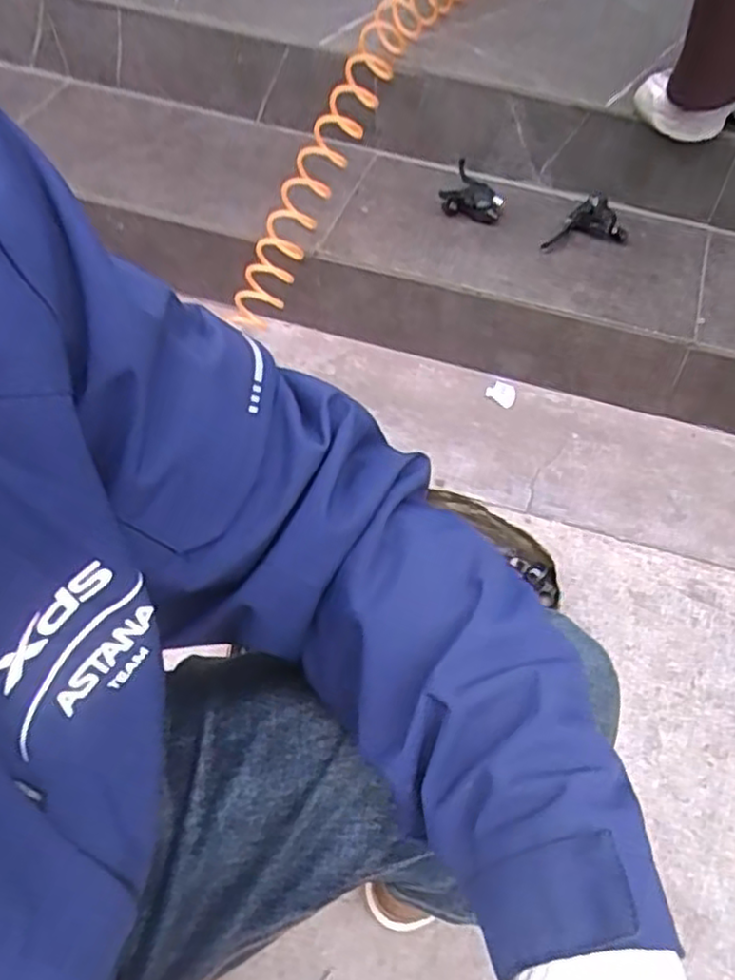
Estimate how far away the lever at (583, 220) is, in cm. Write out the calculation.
Edge pixels: (540, 246), (627, 238)
Physical size ≈ 14.3 cm
Size in pixels = √((627 - 540)² + (246 - 238)²) = 87 px
Focal length ≈ 690 px
Depth = focal length × physical size / size in pixels = 690 × 14.3 / 87 = 113.4 cm
